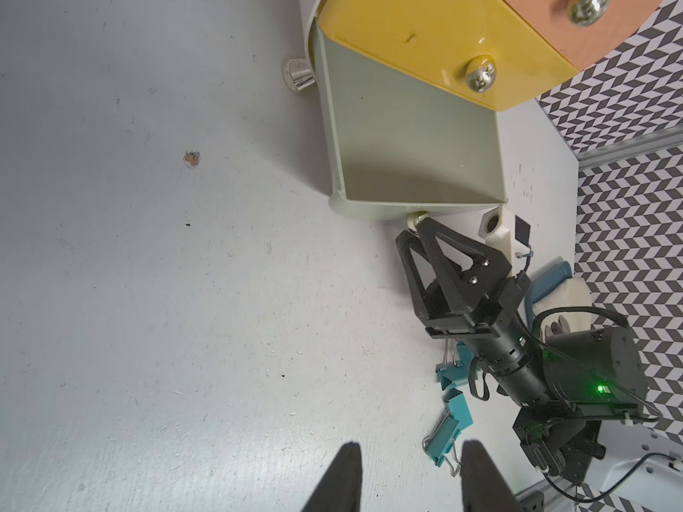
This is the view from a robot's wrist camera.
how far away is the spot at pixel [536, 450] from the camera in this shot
The spot at pixel [536, 450] sits 26.7 centimeters from the camera.

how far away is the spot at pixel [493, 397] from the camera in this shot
The spot at pixel [493, 397] sits 45.5 centimeters from the camera.

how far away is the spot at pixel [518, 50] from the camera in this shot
The spot at pixel [518, 50] sits 22.1 centimeters from the camera.

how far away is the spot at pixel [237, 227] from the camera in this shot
The spot at pixel [237, 227] sits 26.5 centimeters from the camera.

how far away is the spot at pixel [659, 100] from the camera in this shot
The spot at pixel [659, 100] sits 55.8 centimeters from the camera.

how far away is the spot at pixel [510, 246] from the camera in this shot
The spot at pixel [510, 246] sits 28.9 centimeters from the camera.

